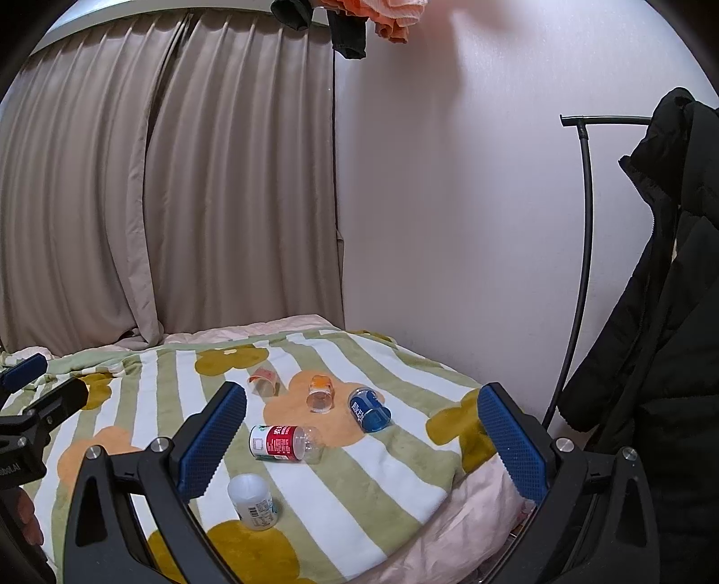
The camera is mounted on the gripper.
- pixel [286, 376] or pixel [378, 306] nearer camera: pixel [286, 376]
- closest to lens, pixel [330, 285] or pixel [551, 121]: pixel [551, 121]
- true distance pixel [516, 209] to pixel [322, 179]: 872 mm
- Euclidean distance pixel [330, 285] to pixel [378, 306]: 307 mm
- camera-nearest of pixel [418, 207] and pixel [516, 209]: pixel [516, 209]
